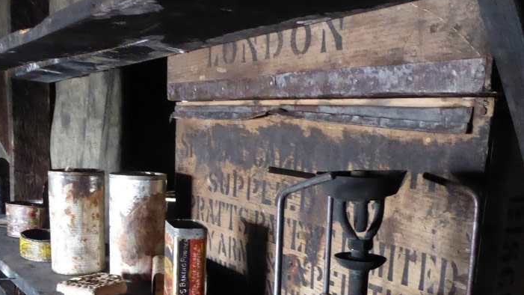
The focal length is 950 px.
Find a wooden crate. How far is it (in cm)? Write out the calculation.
Pixel: (349, 57)
Opposite edges: (167, 77), (486, 41)
Apparent size = sqrt((486 - 167)**2 + (77 - 41)**2) = 321 px
Actual size ~ 40.3 cm
Depth = focal length * actual size / apparent size = 950 * 40.3 / 321 = 119.3 cm
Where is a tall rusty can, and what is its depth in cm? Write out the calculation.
Pixel: (77, 220)
Opposite edges: (75, 169), (78, 274)
Apparent size = sqrt((78 - 75)**2 + (274 - 169)**2) = 105 px
Actual size ~ 17.3 cm
Depth = focal length * actual size / apparent size = 950 * 17.3 / 105 = 156.5 cm
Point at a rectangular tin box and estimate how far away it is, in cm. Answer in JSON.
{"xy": [185, 269], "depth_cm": 136.6}
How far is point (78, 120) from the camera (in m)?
2.043
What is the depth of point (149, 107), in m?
1.990
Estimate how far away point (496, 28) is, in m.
0.889
